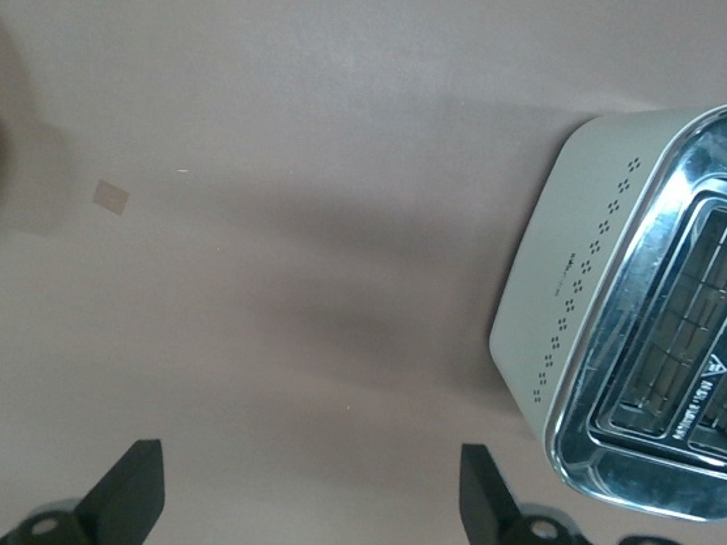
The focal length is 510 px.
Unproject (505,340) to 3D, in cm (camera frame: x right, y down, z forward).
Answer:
(11.9, 5.7, 42.9)

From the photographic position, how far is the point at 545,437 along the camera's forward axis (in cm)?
32.3

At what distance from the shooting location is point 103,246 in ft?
1.54

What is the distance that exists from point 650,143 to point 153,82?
384 millimetres

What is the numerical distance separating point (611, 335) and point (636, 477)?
0.10 m

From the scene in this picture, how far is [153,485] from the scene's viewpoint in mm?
143

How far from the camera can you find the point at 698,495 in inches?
12.66

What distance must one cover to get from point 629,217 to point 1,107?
0.51m

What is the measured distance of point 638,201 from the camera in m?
0.29

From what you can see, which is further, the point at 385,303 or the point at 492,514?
the point at 385,303

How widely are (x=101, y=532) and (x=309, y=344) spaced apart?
15.01 inches

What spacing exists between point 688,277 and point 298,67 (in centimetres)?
33.2

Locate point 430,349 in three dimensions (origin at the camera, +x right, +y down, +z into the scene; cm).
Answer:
(6.5, 7.5, 49.3)

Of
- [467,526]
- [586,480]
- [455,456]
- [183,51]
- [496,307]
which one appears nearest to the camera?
[467,526]

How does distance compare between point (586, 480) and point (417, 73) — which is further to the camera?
point (417, 73)

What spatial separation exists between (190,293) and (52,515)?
38.7cm

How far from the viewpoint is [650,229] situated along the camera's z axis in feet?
0.92

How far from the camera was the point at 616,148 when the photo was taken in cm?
33.4

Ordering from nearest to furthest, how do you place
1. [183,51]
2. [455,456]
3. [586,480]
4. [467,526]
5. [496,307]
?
[467,526], [586,480], [183,51], [496,307], [455,456]

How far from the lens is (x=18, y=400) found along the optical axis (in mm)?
513

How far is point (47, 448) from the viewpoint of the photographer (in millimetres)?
527

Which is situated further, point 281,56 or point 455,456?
point 455,456

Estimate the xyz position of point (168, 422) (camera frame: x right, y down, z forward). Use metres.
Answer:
(-0.203, 0.156, 0.518)
